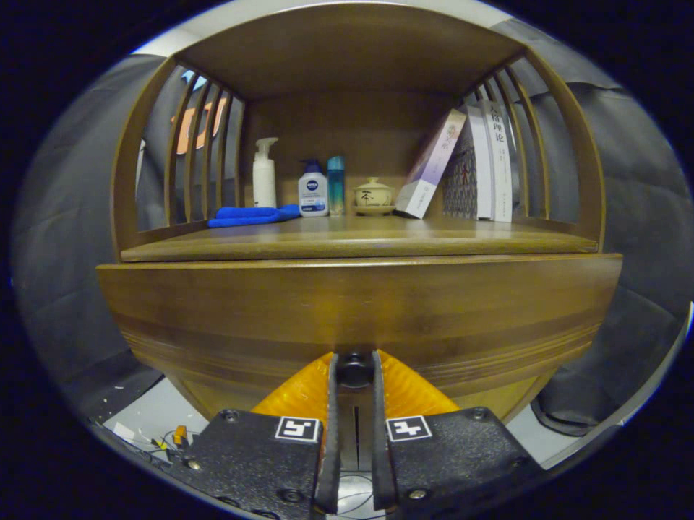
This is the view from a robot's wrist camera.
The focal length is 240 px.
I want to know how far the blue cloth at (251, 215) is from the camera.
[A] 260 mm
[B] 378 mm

B

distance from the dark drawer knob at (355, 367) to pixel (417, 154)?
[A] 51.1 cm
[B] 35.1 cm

A

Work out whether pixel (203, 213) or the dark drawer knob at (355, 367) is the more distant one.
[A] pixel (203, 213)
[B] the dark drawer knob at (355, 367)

A

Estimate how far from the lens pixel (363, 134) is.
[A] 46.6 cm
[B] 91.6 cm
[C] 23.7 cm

A

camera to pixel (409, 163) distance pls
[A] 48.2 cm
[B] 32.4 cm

A

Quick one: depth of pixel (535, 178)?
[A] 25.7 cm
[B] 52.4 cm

A

